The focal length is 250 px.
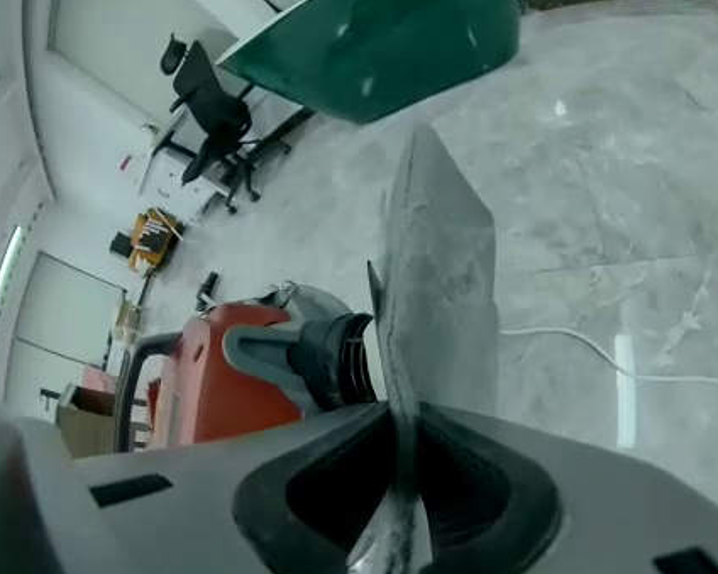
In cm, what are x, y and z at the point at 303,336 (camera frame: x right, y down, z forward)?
(-3.4, 3.0, 15.5)

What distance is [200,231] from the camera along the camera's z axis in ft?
8.401

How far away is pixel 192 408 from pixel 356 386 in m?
0.097

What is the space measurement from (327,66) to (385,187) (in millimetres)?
529

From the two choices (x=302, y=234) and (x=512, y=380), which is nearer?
(x=512, y=380)

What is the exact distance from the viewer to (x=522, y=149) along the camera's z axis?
1.718 feet

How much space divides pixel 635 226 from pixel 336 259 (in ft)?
2.568

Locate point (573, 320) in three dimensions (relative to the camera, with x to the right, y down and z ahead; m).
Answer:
(0.365, 0.061, 0.349)

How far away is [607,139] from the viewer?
379 millimetres

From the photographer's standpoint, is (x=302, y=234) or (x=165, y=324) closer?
(x=302, y=234)

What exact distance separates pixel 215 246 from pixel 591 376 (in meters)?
2.192

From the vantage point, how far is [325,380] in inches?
5.25

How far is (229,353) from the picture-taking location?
128 mm

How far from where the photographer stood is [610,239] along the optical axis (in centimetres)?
33.8

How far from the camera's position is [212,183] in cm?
194.6

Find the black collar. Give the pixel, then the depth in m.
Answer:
[324,356], 0.137 m

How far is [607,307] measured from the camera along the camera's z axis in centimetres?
31.6

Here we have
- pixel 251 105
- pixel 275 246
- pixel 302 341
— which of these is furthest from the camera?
pixel 251 105
